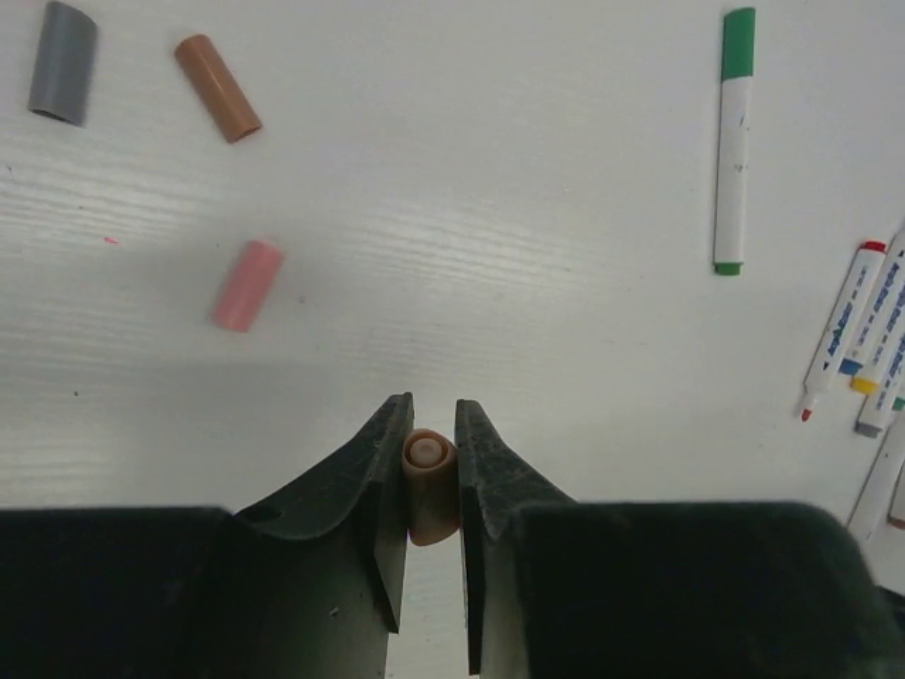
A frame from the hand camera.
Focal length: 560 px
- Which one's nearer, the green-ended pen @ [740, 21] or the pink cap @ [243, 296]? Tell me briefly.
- Going with the pink cap.
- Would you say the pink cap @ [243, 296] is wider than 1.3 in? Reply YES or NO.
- NO
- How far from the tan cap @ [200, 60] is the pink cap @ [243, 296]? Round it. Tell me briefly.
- 3 in or so.
